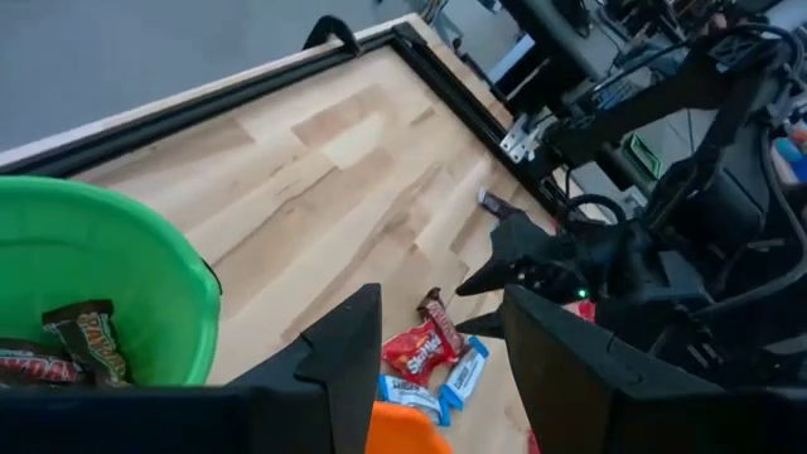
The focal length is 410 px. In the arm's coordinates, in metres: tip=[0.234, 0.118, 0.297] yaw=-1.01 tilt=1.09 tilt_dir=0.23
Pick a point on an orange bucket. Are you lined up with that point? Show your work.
Orange bucket: pixel (401, 434)
Going straight down, the gripper lands at: (214, 452)
Offset right in the image: about 0.098 m
Offset up in the image: about 0.005 m
Image right, in the arm's axes = (cos(yaw), sin(yaw)) = (cos(-1.01), sin(-1.01)) = (0.532, -0.847)
Image up, in the arm's axes = (-sin(yaw), cos(yaw)) = (0.847, 0.532)
Move = offset right * image right + offset up * image up = 0.098 * (0.532, -0.847) + 0.005 * (0.847, 0.532) = (0.056, -0.080) m
Goal = tip + move = (0.234, 0.118) + (0.056, -0.080) = (0.290, 0.038) m
Distance to move = sqrt(0.056^2 + (-0.080)^2) = 0.098 m
Lined up (within 0.02 m)? 0.098 >= 0.02, so no
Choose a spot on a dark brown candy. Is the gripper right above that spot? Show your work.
Dark brown candy: pixel (80, 322)
Going straight down, the gripper lands at: (214, 452)
Offset right in the image: about -0.116 m
Offset up in the image: about 0.067 m
Image right, in the arm's axes = (cos(yaw), sin(yaw)) = (cos(-1.01), sin(-1.01)) = (0.532, -0.847)
Image up, in the arm's axes = (-sin(yaw), cos(yaw)) = (0.847, 0.532)
Move = offset right * image right + offset up * image up = -0.116 * (0.532, -0.847) + 0.067 * (0.847, 0.532) = (-0.005, 0.134) m
Goal = tip + move = (0.234, 0.118) + (-0.005, 0.134) = (0.229, 0.252) m
Distance to move = sqrt((-0.005)^2 + 0.134^2) = 0.134 m
Lined up (within 0.02 m)? 0.134 >= 0.02, so no
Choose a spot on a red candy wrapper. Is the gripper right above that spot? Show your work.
Red candy wrapper: pixel (412, 352)
Going straight down, the gripper lands at: (214, 452)
Offset right in the image: about 0.176 m
Offset up in the image: about 0.111 m
Image right, in the arm's axes = (cos(yaw), sin(yaw)) = (cos(-1.01), sin(-1.01)) = (0.532, -0.847)
Image up, in the arm's axes = (-sin(yaw), cos(yaw)) = (0.847, 0.532)
Move = offset right * image right + offset up * image up = 0.176 * (0.532, -0.847) + 0.111 * (0.847, 0.532) = (0.188, -0.090) m
Goal = tip + move = (0.234, 0.118) + (0.188, -0.090) = (0.422, 0.028) m
Distance to move = sqrt(0.188^2 + (-0.090)^2) = 0.208 m
Lined up (within 0.02 m)? 0.208 >= 0.02, so no
